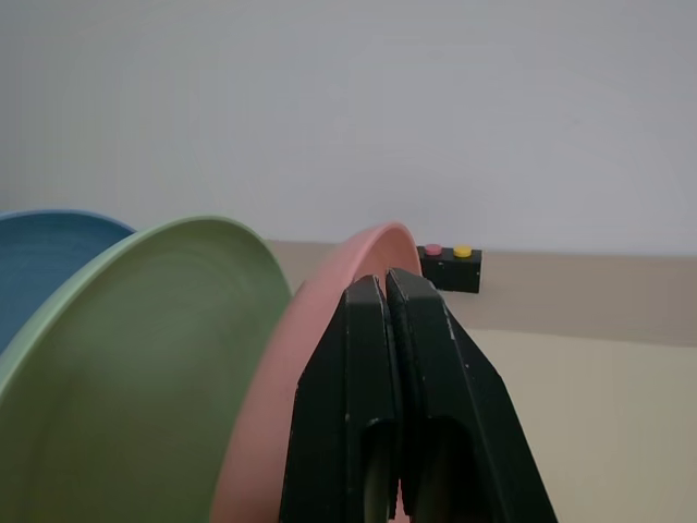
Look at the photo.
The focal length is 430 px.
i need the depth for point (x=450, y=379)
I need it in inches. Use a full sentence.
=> From where the picture was taken, point (x=450, y=379) is about 2.4 in away.
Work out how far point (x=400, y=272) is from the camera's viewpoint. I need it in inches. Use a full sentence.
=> Point (x=400, y=272) appears at a camera distance of 3.5 in.
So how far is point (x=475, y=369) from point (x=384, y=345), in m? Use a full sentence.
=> From point (x=475, y=369) to point (x=384, y=345) it is 0.014 m.
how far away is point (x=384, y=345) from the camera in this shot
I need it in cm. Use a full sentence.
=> In camera coordinates, point (x=384, y=345) has a depth of 6.7 cm.
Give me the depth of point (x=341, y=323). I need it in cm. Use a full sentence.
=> From the lens, point (x=341, y=323) is about 7.2 cm away.
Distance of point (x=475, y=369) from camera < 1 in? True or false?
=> false
